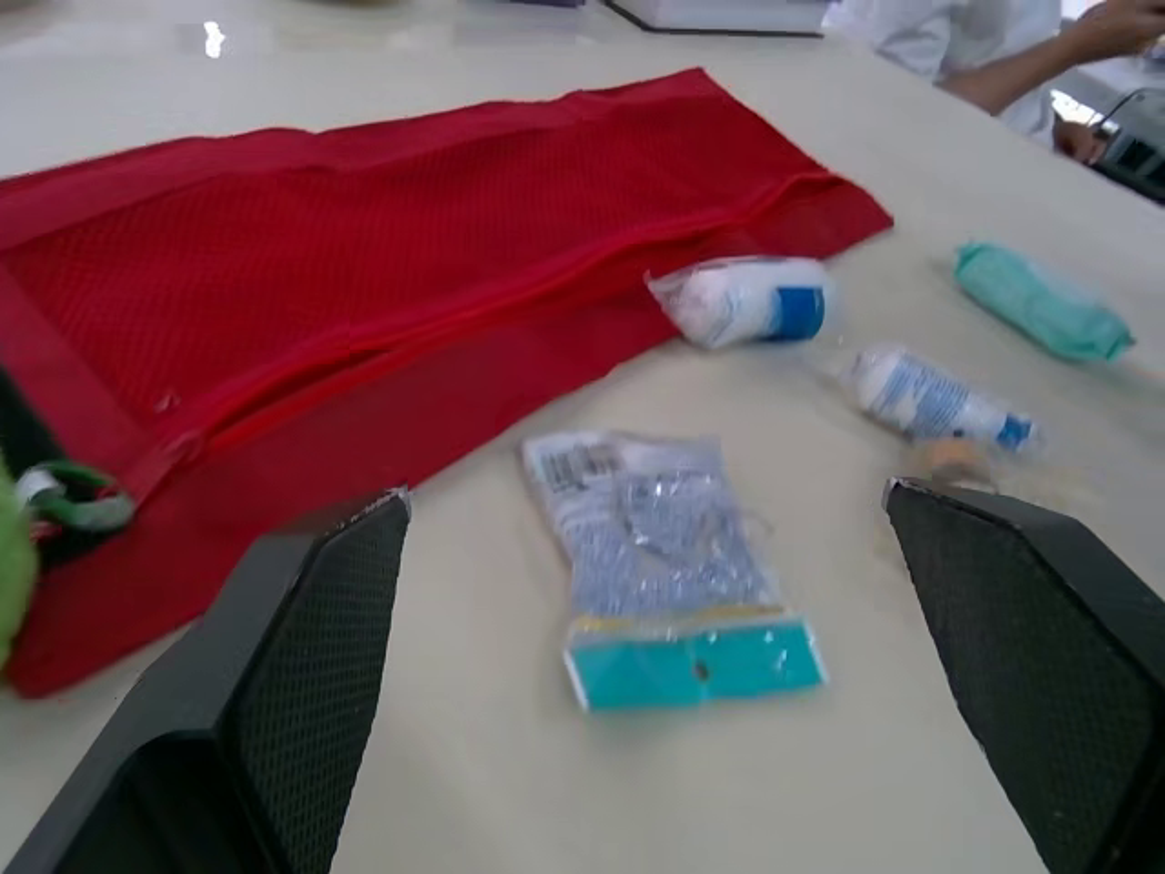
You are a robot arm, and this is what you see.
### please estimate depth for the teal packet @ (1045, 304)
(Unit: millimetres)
360

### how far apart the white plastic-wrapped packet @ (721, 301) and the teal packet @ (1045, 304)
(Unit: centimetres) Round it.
20

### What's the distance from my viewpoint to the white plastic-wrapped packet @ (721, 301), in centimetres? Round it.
29

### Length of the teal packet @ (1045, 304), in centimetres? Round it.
9

